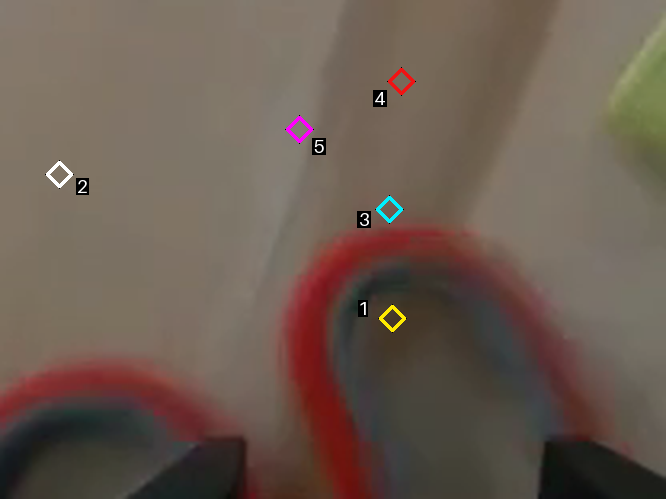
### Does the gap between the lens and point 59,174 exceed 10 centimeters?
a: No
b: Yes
b

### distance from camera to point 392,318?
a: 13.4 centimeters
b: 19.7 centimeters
a

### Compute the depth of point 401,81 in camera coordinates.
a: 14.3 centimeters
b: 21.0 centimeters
a

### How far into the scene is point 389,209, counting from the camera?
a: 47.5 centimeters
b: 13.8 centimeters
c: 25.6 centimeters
b

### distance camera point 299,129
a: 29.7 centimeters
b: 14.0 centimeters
b

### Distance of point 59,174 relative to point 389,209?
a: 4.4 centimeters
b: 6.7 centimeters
a

